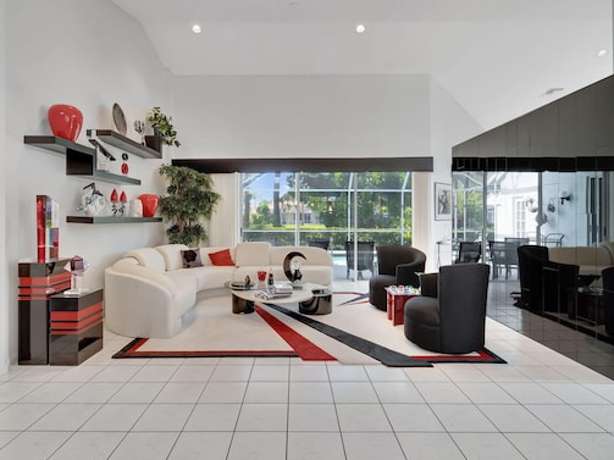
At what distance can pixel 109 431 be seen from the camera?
2.48 metres

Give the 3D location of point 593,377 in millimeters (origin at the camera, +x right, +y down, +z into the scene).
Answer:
(2591, 1333, 3416)

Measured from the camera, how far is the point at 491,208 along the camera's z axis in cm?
500

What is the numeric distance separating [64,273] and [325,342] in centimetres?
291

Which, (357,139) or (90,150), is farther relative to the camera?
(357,139)

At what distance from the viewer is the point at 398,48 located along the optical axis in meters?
6.69

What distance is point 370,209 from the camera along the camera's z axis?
818cm

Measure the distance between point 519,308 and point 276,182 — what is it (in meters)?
5.19

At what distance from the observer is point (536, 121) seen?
415 cm

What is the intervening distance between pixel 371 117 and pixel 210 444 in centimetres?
677

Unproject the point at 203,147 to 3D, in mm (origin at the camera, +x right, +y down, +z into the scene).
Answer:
(-2197, -1758, 7601)

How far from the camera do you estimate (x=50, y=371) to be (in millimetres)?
3410

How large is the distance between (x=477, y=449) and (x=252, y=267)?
4686 millimetres

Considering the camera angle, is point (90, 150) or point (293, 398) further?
point (90, 150)

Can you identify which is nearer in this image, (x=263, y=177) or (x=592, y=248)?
(x=592, y=248)

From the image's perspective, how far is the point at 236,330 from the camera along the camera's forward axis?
15.3 ft

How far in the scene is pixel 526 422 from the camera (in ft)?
8.78

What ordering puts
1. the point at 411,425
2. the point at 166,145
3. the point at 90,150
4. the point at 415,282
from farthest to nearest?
1. the point at 166,145
2. the point at 415,282
3. the point at 90,150
4. the point at 411,425

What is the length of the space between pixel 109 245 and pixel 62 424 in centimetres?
307

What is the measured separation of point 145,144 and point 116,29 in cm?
174

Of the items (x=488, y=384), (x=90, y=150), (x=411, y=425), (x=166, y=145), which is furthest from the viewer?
(x=166, y=145)

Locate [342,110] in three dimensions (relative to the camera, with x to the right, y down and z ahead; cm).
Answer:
(73, -252, 763)

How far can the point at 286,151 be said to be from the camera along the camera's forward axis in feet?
25.0
